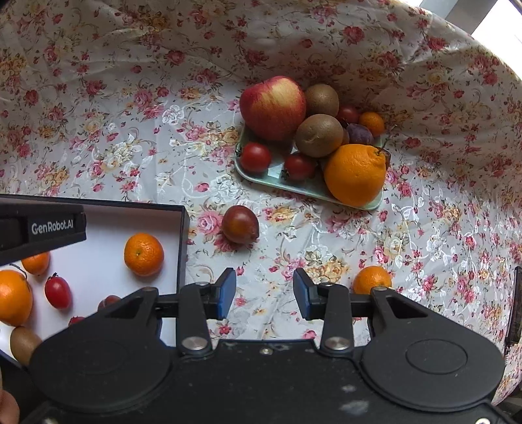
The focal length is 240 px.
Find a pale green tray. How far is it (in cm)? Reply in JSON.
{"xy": [307, 188], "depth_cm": 26.9}
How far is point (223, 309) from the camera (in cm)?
9.2
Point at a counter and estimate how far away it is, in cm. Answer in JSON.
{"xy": [130, 137], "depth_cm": 26.4}
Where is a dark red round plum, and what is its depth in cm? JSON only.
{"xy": [240, 224], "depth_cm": 22.2}
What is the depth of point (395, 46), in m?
0.212
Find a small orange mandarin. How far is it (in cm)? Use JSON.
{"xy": [372, 279], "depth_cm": 22.2}
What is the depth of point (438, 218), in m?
0.293
